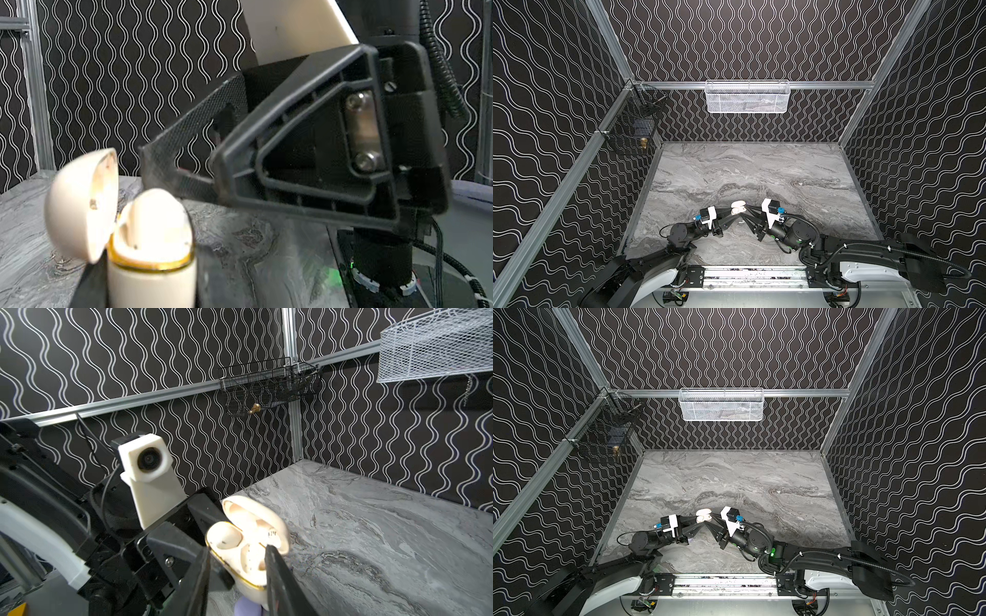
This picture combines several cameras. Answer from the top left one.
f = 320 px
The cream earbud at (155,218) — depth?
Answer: Around 7.9 cm.
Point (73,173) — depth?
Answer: Around 7.2 cm.
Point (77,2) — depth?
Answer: Around 71.0 cm.
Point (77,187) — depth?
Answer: Around 7.0 cm.
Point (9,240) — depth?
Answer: Around 52.6 cm.
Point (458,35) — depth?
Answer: Around 68.6 cm.
